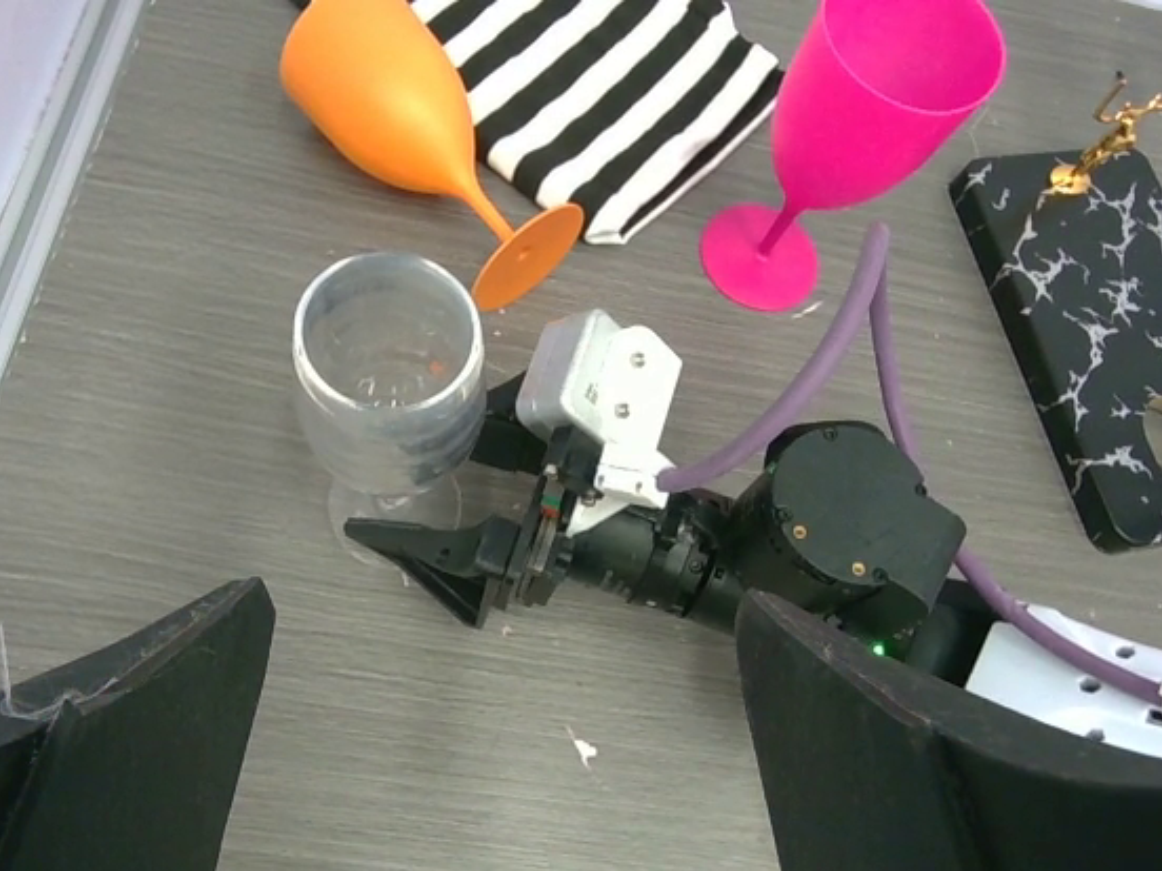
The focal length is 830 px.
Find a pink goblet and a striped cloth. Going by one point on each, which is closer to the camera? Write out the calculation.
Pink goblet: at (889, 74), depth ≈ 39.1 cm
Striped cloth: at (609, 104), depth ≈ 51.2 cm
Comparison: 39.1 < 51.2
Closer: pink goblet
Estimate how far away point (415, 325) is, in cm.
28.6
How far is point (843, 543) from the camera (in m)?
0.263
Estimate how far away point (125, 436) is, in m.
0.417
